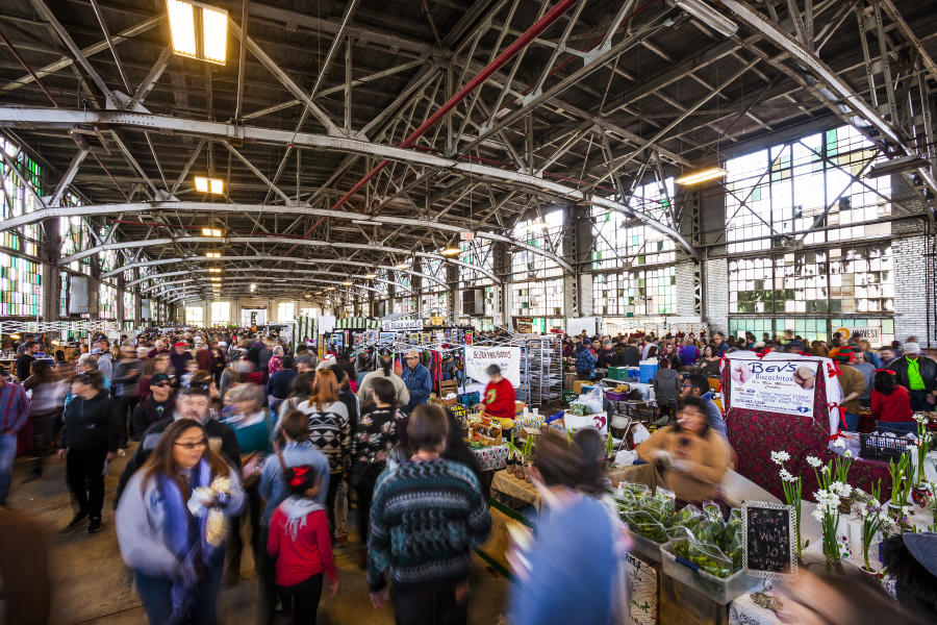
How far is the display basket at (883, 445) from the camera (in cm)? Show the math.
Opposite edges: (860, 440), (913, 443)
Real size ~ 42.1 cm
Size in pixels = sqrt((913 - 860)**2 + (443 - 440)**2) = 53 px
Focal length ~ 410 px
Depth = focal length * real size / size in pixels = 410 * 42.1 / 53 = 325.7 cm
